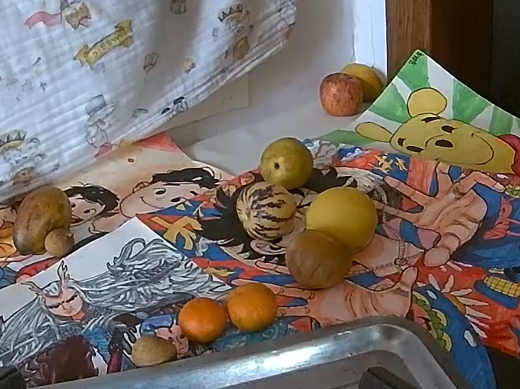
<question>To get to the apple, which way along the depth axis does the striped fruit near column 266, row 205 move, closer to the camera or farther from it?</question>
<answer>farther</answer>
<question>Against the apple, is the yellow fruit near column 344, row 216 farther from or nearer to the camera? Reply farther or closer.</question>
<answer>closer</answer>
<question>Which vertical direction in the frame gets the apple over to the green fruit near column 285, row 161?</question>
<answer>down</answer>
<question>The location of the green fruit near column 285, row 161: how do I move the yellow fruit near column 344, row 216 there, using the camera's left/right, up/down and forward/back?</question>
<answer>left: 0.032 metres, up: 0.060 metres and forward: 0.091 metres</answer>
